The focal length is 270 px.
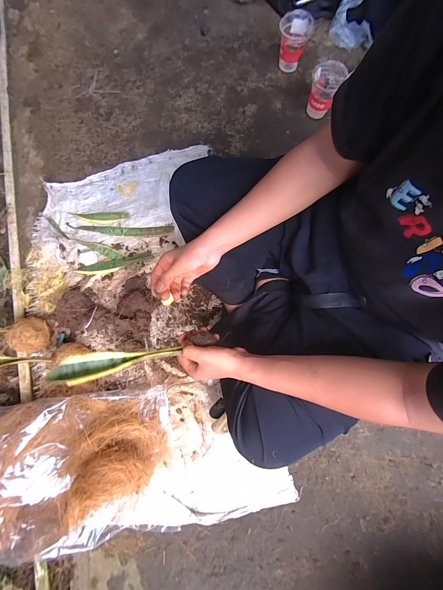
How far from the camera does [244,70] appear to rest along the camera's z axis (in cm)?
81.0

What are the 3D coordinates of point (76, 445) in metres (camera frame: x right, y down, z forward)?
(-0.288, 0.298, 0.547)

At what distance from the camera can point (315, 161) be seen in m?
0.383

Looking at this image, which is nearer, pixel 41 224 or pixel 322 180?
pixel 322 180

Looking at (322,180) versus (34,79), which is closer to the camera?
(322,180)

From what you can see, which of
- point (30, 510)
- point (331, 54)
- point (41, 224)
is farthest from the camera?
point (331, 54)

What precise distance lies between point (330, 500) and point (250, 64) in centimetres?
121.3

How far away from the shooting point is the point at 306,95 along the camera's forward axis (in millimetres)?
787

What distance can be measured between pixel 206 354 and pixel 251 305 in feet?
0.603

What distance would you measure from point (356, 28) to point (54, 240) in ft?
3.581

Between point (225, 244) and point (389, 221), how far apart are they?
0.817ft

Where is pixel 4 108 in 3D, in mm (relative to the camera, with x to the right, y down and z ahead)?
(-628, -541, 766)

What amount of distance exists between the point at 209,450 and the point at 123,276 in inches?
18.49

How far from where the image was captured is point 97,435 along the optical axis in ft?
1.815

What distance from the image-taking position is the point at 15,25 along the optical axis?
2.680 ft

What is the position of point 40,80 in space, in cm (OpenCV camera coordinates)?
(-54.9, -65.4, 79.7)

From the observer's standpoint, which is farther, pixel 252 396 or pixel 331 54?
pixel 331 54

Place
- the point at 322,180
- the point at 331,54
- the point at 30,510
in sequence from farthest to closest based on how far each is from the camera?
the point at 331,54 → the point at 30,510 → the point at 322,180

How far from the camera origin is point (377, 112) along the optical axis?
10.41 inches

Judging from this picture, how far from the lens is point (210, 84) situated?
2.615 feet

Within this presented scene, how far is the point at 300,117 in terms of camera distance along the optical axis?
772 millimetres

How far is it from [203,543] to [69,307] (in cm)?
61.5

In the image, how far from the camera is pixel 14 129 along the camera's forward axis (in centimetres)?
77.0
